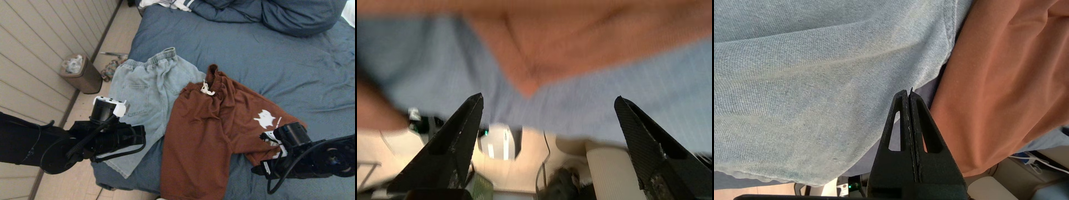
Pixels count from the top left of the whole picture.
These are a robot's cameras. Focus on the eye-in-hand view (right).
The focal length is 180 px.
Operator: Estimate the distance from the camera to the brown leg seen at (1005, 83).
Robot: ~0.221 m
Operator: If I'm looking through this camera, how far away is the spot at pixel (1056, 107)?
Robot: ~0.257 m
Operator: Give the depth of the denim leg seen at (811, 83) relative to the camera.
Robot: ~0.152 m
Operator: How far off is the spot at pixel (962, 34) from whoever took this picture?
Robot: ~0.167 m
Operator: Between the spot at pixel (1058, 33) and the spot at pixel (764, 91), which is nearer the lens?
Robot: the spot at pixel (764, 91)
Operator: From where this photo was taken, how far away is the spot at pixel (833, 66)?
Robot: ~0.154 m
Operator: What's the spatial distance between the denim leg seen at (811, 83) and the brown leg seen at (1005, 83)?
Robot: ~0.218 m
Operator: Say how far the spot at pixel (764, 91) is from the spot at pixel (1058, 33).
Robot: ~0.312 m
